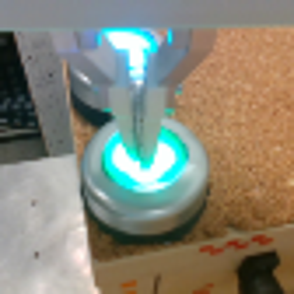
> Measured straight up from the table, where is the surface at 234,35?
Relative to the table, the height of the surface at 234,35 is 0.000 metres.
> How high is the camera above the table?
The lens's height over the table is 0.193 metres.
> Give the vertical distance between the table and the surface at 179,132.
Measured up from the table, the surface at 179,132 is at 0.036 metres.
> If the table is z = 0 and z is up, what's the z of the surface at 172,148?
Relative to the table, the height of the surface at 172,148 is 0.038 metres.
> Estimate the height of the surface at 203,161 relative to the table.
Relative to the table, the height of the surface at 203,161 is 0.035 metres.
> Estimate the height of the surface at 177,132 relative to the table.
The surface at 177,132 is 0.037 metres above the table.
